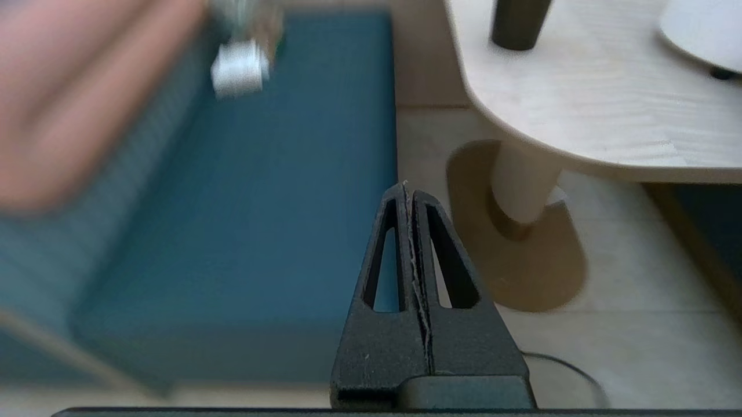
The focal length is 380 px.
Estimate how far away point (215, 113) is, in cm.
95.1
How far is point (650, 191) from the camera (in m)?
1.26
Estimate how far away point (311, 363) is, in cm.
74.6
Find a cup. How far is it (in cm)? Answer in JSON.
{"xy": [517, 24], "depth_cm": 47.4}
